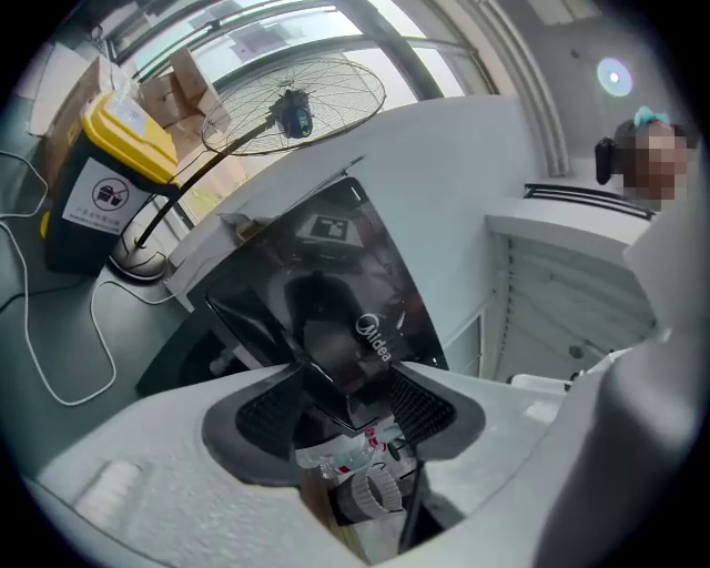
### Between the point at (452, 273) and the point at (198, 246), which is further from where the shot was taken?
the point at (452, 273)

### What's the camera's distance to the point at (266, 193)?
0.80 m

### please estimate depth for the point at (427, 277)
1.39 m

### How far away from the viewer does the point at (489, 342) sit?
2.58 m

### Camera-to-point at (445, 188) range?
1.15 m

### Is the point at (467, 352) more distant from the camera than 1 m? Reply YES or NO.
YES

